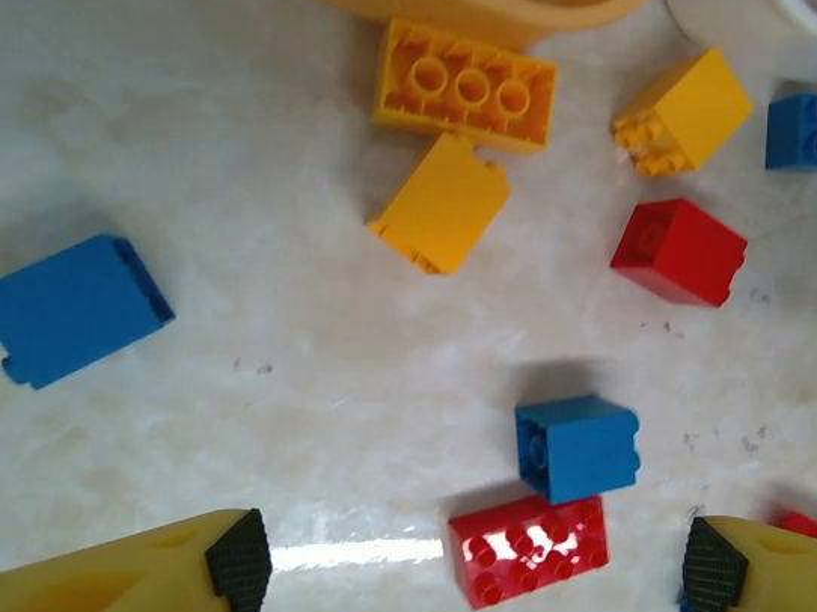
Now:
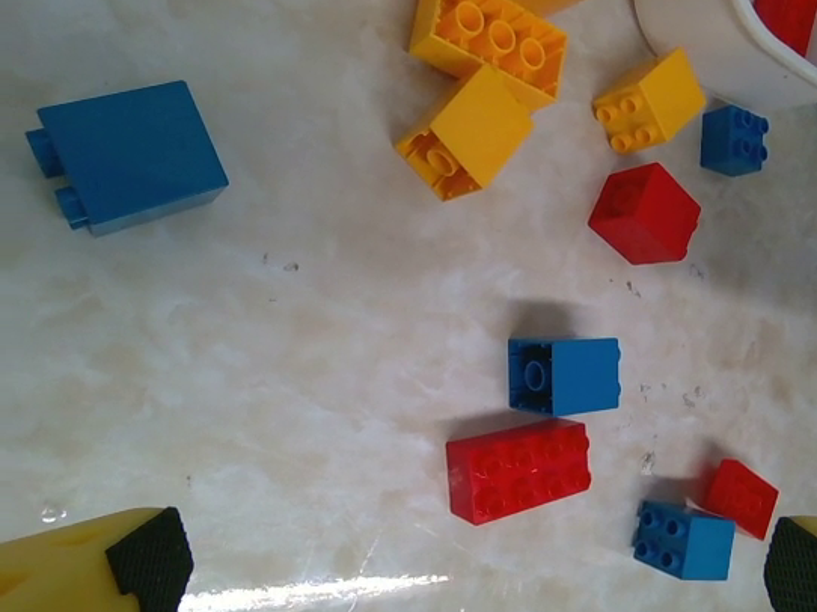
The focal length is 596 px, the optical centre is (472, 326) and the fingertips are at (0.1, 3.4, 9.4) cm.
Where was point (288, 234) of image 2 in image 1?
[258, 337]
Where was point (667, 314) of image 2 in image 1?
[719, 351]
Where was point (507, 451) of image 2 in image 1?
[505, 534]
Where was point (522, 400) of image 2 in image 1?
[529, 473]
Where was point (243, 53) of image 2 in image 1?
[192, 162]
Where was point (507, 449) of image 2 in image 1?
[505, 532]
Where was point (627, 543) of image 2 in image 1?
[671, 600]
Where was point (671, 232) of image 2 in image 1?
[704, 277]
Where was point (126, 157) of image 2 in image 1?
[58, 321]
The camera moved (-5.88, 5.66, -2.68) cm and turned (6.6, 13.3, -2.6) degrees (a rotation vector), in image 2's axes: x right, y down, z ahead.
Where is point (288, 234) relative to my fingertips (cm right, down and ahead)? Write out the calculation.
In image 1: (258, 337)
Lens distortion: small
With the camera's turn undone = (258, 337) rotated by (-6.6, -13.3, 2.6) degrees = (79, 398)
Parallax in x = 79 − 288 = -209 px
Pixels from centre = 79 − 472 = -393 px
Depth = (focal length × move right − pixels from centre × move ahead) ÷ parallax = (596 × (-5.88) − (-393) × (-2.68)) ÷ (-209) = (-3504.48 − 1053.24) ÷ (-209) = -4557.72 ÷ (-209) = 21.8 cm
Right of the camera = (x − centre x) × depth ÷ focal length = (288 − 472) × 21.8 ÷ 596 = -6.7 cm
Down from the camera = (y − centre y) × depth ÷ focal length = (234 − 326) × 21.8 ÷ 596 = -3.4 cm
Offset = (right, down, depth) − fingertips = (-6.7, -3.4, 21.8) − (0.1, 3.4, 9.4) = (-6.8, -6.8, 12.4) cm
Is that point where the fingertips would close? no
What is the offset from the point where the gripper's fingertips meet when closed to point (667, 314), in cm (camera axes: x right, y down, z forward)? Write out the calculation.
In image 1: (719, 351)
Lens distortion: small
With the camera's turn undone = (719, 351) rotated by (-6.6, -13.3, 2.6) degrees = (568, 424)
Parallax in y = 424 − 314 = 110 px
Pixels from centre = 424 − 326 = 98 px
Depth = (focal length × move down − pixels from centre × move ahead) ÷ parallax = (596 × 5.66 − 98 × (-2.68)) ÷ 110 = (3373.36 − (-262.64)) ÷ 110 = 3636 ÷ 110 = 33.1 cm
Right of the camera = (x − centre x) × depth ÷ focal length = (667 − 472) × 33.1 ÷ 596 = 10.8 cm
Down from the camera = (y − centre y) × depth ÷ focal length = (314 − 326) × 33.1 ÷ 596 = -0.7 cm
Offset = (right, down, depth) − fingertips = (10.8, -0.7, 33.1) − (0.1, 3.4, 9.4) = (10.7, -4.1, 23.7) cm
Is that point where the fingertips would close? no
